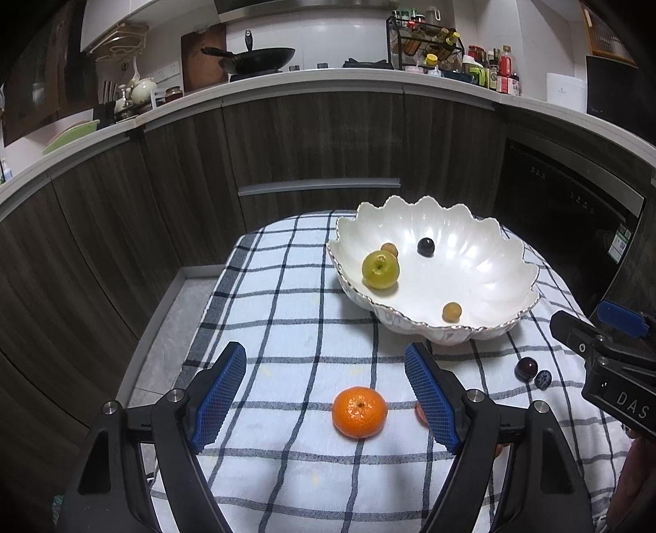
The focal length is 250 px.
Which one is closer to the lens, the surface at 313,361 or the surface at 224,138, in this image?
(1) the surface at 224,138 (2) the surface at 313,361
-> (2)
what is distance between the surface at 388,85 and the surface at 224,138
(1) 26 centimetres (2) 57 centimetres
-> (2)
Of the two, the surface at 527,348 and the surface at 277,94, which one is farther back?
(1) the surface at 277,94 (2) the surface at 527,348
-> (1)
